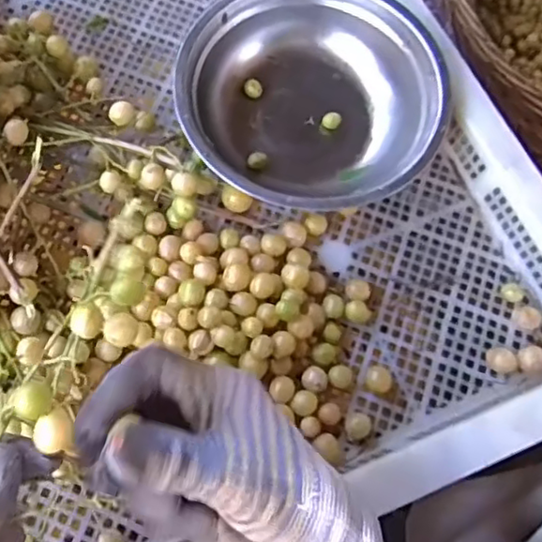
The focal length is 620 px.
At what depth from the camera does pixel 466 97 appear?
1.447 feet

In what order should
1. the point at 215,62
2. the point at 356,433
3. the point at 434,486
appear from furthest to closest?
the point at 215,62
the point at 356,433
the point at 434,486

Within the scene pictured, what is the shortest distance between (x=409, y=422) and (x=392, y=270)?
9.9 cm

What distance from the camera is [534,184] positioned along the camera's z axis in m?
0.435

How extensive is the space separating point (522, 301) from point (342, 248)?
124 mm

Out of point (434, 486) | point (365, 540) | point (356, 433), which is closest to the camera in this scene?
point (365, 540)

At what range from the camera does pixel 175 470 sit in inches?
10.36

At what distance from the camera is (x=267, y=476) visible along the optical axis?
276 millimetres

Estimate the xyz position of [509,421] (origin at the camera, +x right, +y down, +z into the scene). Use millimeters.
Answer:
(134, 84, 381)

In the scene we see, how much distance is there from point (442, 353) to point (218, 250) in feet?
0.527

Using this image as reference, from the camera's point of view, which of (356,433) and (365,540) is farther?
(356,433)

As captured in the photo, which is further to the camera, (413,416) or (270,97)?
(270,97)

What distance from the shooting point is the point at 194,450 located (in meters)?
0.269

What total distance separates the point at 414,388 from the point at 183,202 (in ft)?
0.623

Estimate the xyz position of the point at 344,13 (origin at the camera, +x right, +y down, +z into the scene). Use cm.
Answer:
(5.3, -18.5, 44.2)

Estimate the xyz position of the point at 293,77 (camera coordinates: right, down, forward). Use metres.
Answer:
(0.017, -0.151, 0.477)

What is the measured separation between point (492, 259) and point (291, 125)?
0.562 feet

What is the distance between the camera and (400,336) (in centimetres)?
42.6

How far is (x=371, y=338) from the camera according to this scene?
0.424 meters

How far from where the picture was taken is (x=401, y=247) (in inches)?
17.60

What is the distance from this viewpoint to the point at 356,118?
0.472 meters

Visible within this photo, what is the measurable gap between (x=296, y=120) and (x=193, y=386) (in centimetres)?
24.8
